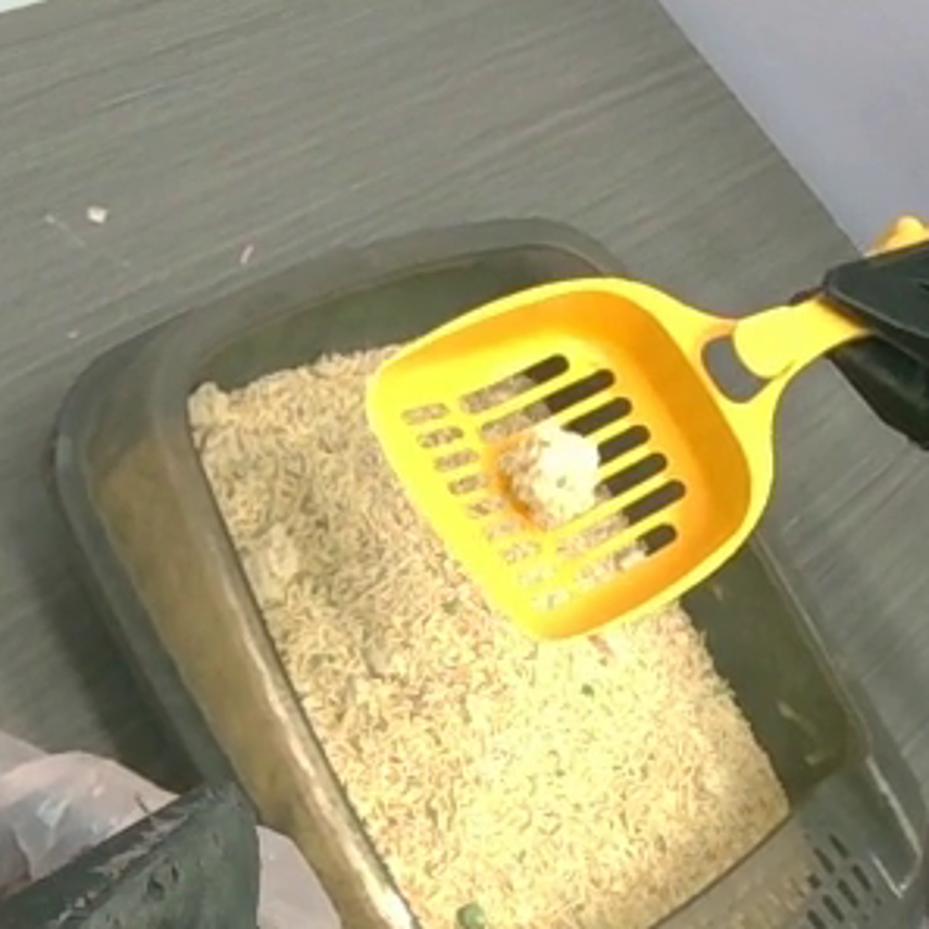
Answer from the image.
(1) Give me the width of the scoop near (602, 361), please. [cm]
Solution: 10.0 centimeters.
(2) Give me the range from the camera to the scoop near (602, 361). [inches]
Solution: 17.0 inches.
